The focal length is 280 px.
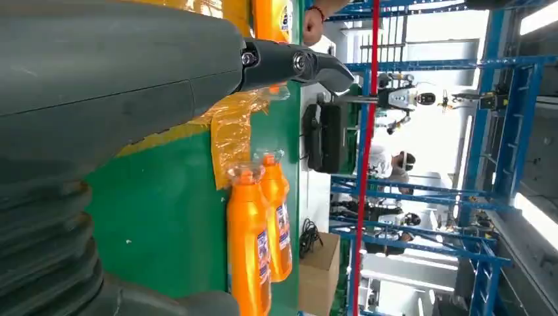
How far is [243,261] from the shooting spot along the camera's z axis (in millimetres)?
465

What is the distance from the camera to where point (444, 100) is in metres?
3.700

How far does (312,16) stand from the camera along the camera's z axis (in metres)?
0.799

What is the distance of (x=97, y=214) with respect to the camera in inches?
10.66

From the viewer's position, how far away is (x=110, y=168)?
27.9 centimetres

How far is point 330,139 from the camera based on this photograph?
3.139 feet
